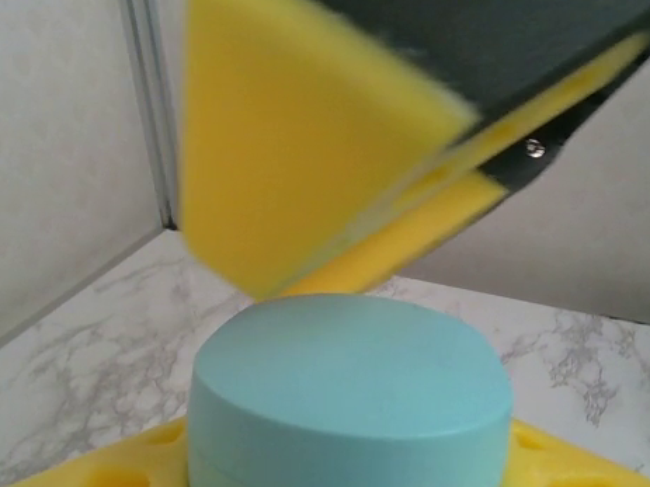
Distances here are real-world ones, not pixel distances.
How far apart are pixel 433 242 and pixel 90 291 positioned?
2.134 feet

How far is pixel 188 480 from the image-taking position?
0.209 ft

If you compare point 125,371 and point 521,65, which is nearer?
point 521,65

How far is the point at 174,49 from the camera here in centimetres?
77.1

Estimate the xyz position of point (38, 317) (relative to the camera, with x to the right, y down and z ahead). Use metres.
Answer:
(-0.350, 0.092, 0.673)

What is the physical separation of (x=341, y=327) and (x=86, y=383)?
0.545m

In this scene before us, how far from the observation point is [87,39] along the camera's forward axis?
69.2 centimetres

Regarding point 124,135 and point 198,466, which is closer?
point 198,466

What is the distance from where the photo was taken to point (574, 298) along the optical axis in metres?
0.702

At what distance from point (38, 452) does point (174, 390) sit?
12.6 centimetres

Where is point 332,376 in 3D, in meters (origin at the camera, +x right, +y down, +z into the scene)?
(0.001, 0.015, 0.061)

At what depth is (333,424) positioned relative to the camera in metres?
0.053

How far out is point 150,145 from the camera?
82.5 centimetres

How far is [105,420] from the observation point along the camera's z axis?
501 mm

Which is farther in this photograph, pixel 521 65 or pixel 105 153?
pixel 105 153

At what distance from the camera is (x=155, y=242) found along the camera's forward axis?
0.806 m

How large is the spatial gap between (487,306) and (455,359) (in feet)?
1.995

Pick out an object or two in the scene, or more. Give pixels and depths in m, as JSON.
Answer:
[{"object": "closed teal charging case", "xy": [348, 434], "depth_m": 0.051}]
